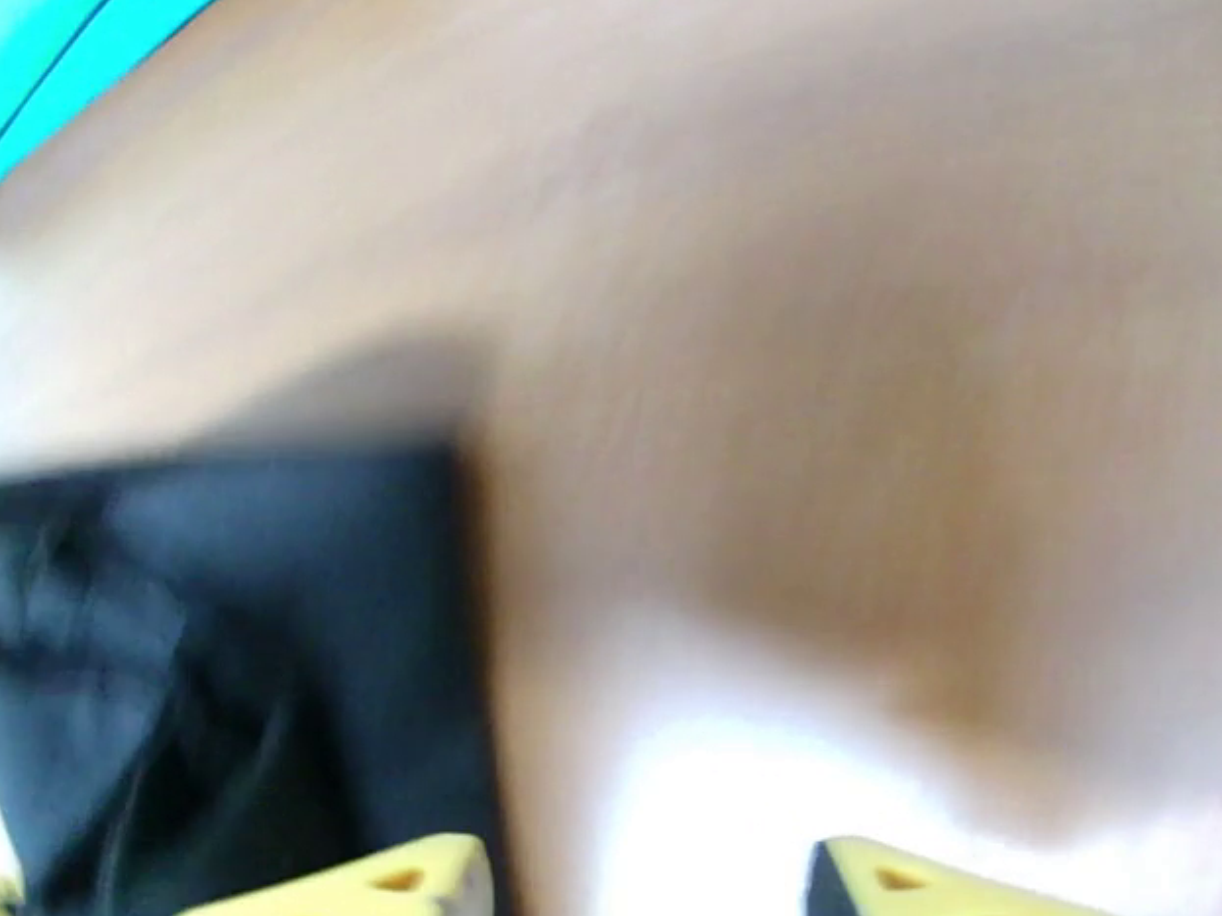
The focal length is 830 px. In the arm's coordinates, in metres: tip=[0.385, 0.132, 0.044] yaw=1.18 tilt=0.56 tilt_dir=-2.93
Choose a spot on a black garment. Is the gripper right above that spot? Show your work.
Black garment: at (201, 675)
Where the gripper would land: (757, 754)
Offset right in the image ≈ -0.118 m
Offset up in the image ≈ -0.002 m
Image right, in the arm's axes = (cos(yaw), sin(yaw)) = (cos(1.18), sin(1.18)) = (0.381, 0.925)
Image up, in the arm's axes = (-sin(yaw), cos(yaw)) = (-0.925, 0.381)
Move = offset right · image right + offset up · image up = -0.118 · (0.381, 0.925) + (-0.002) · (-0.925, 0.381) = (-0.043, -0.110) m
New position = tip + move = (0.385, 0.132) + (-0.043, -0.110) = (0.342, 0.022) m
Distance to move = √((-0.043)² + (-0.110)²) = 0.118 m
Lined up (within 0.02 m)? 0.118 ≥ 0.02, so no
